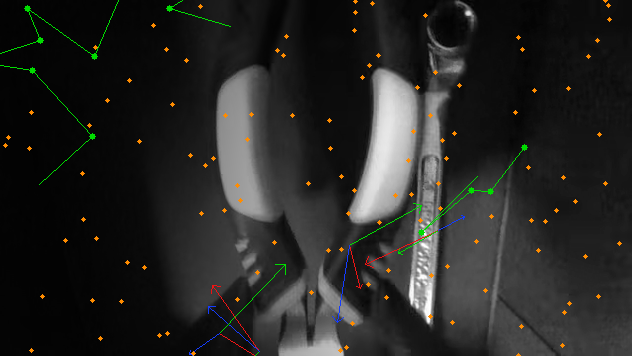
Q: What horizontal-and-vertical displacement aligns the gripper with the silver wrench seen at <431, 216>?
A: right 0.044 metres / up 0.007 metres
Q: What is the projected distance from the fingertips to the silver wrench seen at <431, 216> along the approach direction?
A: about 0.032 metres
